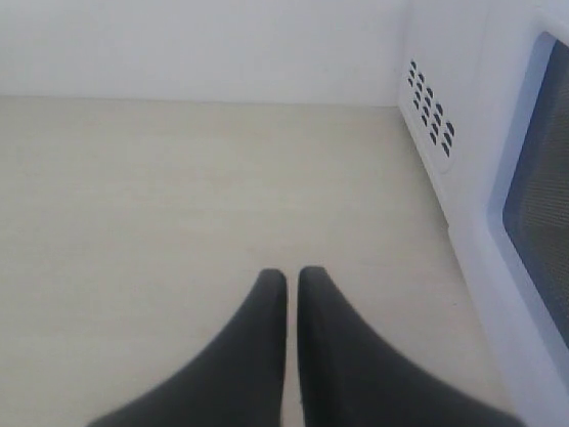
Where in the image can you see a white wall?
(172, 27)
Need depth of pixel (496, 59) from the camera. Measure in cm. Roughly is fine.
31 cm
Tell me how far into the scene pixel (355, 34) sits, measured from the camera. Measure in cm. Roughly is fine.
57 cm
